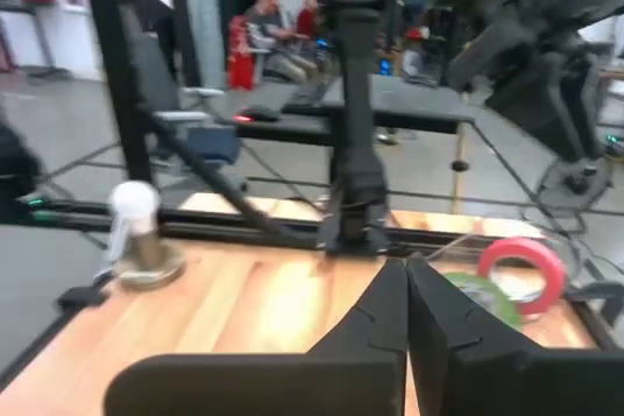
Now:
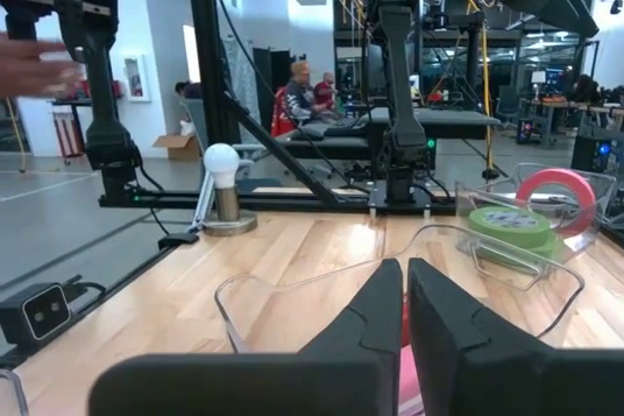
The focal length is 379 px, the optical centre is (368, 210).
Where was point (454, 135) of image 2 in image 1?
[423, 127]
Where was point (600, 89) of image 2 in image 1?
[583, 43]
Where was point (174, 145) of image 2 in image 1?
hidden
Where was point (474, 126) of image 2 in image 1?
[445, 121]
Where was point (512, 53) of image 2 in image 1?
out of view
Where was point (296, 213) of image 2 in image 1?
[232, 247]
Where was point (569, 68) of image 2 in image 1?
hidden
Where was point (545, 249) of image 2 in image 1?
hidden
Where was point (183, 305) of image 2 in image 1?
out of view
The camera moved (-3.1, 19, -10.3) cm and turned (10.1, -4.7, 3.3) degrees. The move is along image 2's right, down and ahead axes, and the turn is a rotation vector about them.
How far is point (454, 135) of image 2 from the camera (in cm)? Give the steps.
In image 1: (423, 127)
Lens distortion: small
Without the rotation = (423, 127) rotated by (-10.1, 4.7, -3.3) degrees = (451, 191)
Disparity in y = 191 - 135 = 56 px
Pixels from centre = 191 - 210 = -19 px
Depth = (focal length · move down - pixels from centre · move ahead) / disparity = (379 · 19 - (-19) · (-10.3)) / 56 = (7201 - 195.7) / 56 = 7005.3 / 56 = 125.1 cm
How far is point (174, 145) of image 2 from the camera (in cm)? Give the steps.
In image 1: hidden, so can't triangulate
Depth by eye ≈ 535.2 cm
